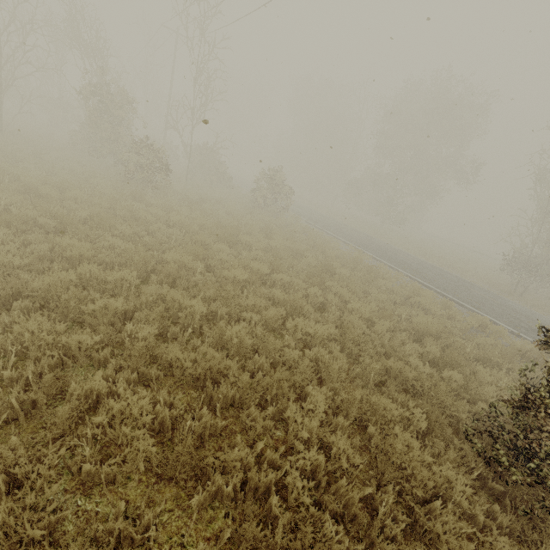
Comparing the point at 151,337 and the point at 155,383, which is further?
the point at 151,337

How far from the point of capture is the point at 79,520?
2529 mm

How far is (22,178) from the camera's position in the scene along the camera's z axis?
364 inches

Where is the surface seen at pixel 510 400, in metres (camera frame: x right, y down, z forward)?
(3.16, 1.69, 3.69)

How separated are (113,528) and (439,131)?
34087mm

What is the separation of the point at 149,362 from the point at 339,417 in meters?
3.11

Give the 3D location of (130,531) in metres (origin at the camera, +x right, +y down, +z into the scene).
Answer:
(-1.24, 2.20, 2.36)

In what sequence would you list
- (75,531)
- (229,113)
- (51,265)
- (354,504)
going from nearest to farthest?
(75,531) < (354,504) < (51,265) < (229,113)

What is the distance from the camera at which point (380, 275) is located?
12.6m

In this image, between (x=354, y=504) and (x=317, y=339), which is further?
(x=317, y=339)

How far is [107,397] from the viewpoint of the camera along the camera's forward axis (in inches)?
142

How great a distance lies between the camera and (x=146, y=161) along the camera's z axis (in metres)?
15.0

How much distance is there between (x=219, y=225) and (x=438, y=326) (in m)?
9.13

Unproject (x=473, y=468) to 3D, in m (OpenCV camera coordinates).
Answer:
(3.03, 2.96, 4.21)

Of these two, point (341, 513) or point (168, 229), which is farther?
point (168, 229)

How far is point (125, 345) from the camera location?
4.21 meters

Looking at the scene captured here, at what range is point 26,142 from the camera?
1543 centimetres

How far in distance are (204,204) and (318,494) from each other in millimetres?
13429

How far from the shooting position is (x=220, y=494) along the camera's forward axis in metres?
2.94

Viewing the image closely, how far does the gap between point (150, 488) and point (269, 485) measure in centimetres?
125

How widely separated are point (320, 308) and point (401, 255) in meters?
13.3

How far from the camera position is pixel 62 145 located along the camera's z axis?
59.4ft

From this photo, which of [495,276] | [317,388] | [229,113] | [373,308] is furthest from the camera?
[229,113]
